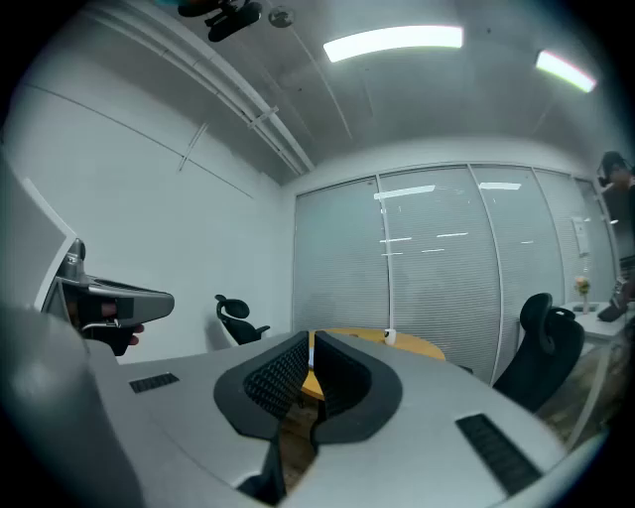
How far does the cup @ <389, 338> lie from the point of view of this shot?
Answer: It's roughly 0.822 m from the lens.
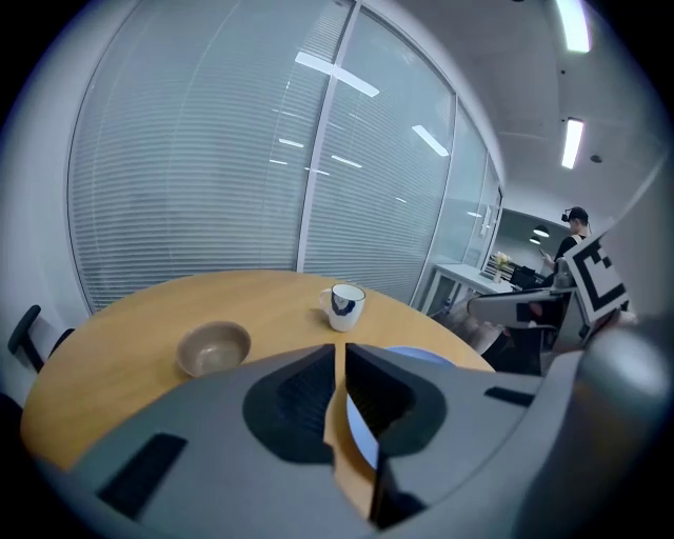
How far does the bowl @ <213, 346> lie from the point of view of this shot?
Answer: It's roughly 0.222 m from the lens.
